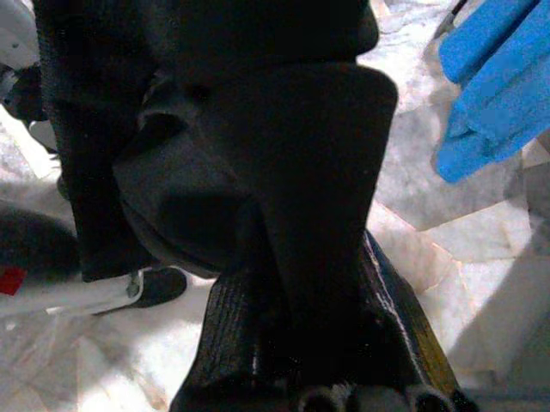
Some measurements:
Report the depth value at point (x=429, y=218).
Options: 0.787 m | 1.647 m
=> 0.787 m
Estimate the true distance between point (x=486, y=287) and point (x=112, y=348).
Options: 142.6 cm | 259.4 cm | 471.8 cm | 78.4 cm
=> 78.4 cm
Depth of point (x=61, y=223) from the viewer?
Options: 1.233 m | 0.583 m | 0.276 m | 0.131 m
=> 0.276 m
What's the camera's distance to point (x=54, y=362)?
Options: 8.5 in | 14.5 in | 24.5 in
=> 24.5 in
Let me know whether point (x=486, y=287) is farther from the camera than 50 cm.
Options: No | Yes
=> Yes
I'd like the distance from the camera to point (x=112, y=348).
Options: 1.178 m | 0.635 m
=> 0.635 m
